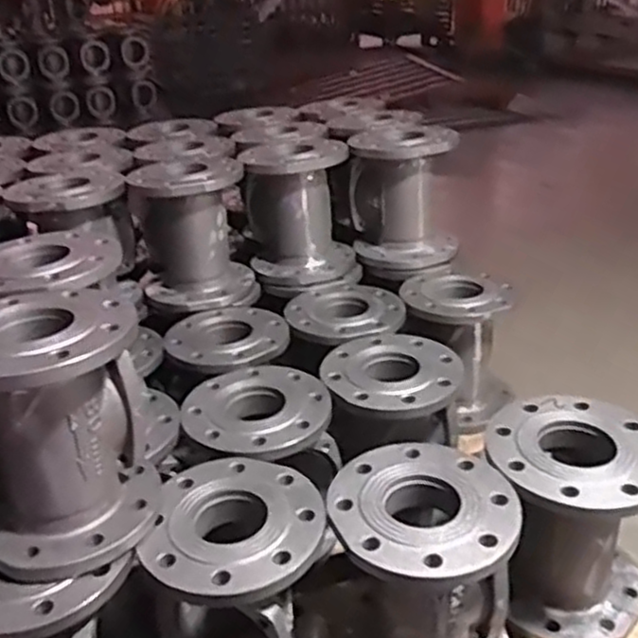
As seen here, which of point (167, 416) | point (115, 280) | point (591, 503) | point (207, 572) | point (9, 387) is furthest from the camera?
point (115, 280)

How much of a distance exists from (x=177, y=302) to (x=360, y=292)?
0.32 metres

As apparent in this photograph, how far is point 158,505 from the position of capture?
758 millimetres

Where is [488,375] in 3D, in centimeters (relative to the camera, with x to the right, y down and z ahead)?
(30.1, 9.9, 128.4)

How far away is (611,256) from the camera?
2.60m

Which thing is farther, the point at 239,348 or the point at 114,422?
the point at 239,348

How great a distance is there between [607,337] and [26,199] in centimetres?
158.3

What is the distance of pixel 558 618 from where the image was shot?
34.51 inches

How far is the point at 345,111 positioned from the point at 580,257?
142.1 centimetres

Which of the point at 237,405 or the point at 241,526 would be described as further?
the point at 237,405

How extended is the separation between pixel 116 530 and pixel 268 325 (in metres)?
0.49

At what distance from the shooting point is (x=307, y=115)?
5.193ft

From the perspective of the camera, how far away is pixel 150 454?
0.87 metres

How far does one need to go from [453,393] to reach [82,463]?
492 millimetres

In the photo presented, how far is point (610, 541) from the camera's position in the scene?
0.84 m

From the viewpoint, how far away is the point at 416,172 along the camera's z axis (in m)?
1.24

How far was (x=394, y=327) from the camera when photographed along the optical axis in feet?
3.66

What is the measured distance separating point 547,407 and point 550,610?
243mm

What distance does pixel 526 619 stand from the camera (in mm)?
886

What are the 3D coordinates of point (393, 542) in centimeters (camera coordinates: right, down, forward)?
(7.2, 21.8, 70.8)

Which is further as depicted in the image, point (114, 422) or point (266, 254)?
point (266, 254)

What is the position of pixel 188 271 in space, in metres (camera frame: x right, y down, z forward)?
(-0.232, -0.085, 1.251)

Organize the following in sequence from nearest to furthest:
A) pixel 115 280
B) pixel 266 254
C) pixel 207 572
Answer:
pixel 207 572 → pixel 115 280 → pixel 266 254
